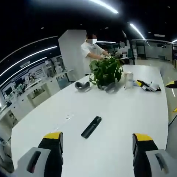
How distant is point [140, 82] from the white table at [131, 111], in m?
Around 0.294 meters.
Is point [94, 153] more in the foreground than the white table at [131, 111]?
yes
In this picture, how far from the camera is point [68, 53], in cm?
That's 244.7 centimeters.
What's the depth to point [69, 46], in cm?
It's 221.4 centimeters away.
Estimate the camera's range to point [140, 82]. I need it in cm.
Depth: 53.4 centimeters.
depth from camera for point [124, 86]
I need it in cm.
Somewhere near 62.6 centimeters.
